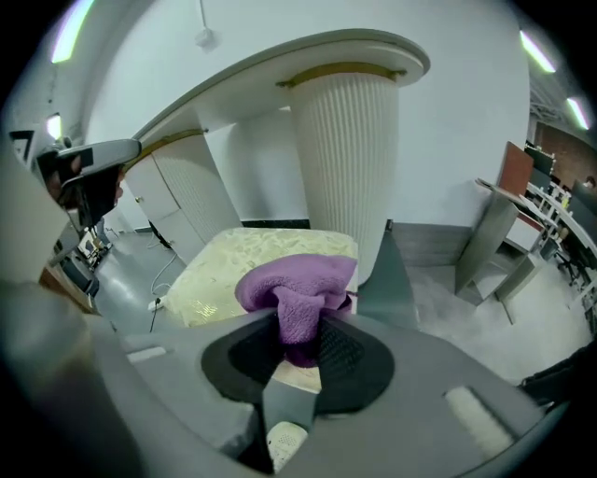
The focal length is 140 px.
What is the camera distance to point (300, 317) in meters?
0.089

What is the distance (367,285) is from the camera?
605mm

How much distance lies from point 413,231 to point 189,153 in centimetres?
125.7

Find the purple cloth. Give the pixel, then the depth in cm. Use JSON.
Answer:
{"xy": [297, 284], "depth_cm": 9.7}

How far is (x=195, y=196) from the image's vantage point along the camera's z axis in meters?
0.462

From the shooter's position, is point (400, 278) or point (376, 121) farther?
point (400, 278)

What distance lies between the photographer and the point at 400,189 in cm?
67.2

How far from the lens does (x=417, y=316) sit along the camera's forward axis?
0.444m

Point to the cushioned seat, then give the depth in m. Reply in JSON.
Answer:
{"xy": [220, 266], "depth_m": 0.240}

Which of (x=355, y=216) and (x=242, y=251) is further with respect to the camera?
(x=355, y=216)

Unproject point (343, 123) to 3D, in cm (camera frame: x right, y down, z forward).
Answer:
(8.7, -22.1, 21.9)

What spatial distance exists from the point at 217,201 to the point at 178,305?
1.647ft

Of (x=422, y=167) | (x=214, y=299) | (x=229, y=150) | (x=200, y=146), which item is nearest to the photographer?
(x=214, y=299)

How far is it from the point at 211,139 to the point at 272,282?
999 mm

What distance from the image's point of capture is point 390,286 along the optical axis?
22.64 inches

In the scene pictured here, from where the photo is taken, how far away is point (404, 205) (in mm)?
720

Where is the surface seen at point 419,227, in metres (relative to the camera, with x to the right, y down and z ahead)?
(0.801, -0.077, 0.764)

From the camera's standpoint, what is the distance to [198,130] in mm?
409

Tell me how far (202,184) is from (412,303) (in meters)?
1.018
